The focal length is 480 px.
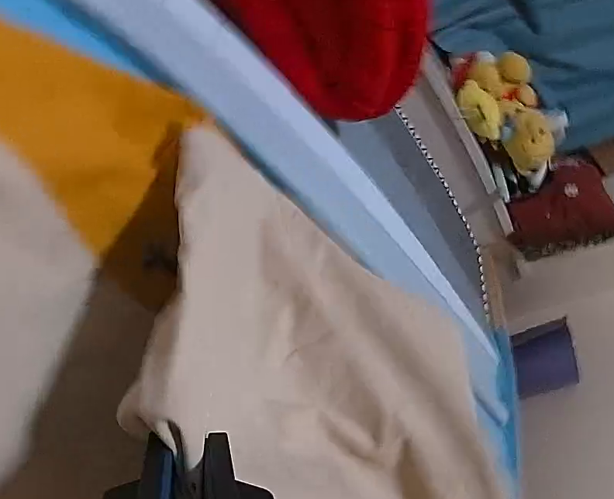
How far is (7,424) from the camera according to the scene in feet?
0.491

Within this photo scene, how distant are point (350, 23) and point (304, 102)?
118 millimetres

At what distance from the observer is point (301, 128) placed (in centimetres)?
52.7

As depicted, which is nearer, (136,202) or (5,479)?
(5,479)

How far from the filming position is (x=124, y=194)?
0.793ft

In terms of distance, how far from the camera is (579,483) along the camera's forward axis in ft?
3.608

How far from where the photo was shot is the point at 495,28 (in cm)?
155.6

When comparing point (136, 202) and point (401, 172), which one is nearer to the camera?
point (136, 202)

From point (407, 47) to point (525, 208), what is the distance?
39.85 inches

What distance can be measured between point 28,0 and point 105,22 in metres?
0.069

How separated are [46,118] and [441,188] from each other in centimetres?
111.0

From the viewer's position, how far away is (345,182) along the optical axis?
0.588 metres

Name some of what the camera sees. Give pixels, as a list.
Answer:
- beige hood [316,332]

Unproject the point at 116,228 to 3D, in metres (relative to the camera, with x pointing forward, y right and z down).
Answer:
(0.230, -0.095, -0.012)

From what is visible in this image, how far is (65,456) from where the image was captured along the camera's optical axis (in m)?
0.162

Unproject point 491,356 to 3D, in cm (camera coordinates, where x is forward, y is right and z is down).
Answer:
(105.8, 44.4, 23.1)

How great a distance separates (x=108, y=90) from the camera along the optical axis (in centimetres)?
26.8

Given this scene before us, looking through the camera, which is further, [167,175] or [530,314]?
[530,314]
